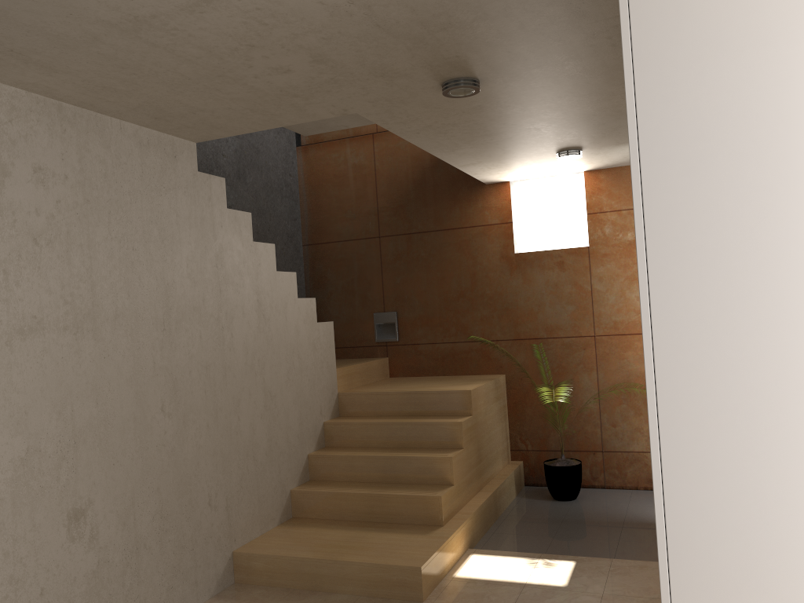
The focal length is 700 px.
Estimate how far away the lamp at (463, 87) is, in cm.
317.8
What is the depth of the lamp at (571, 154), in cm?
480.1
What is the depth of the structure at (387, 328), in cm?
623.4
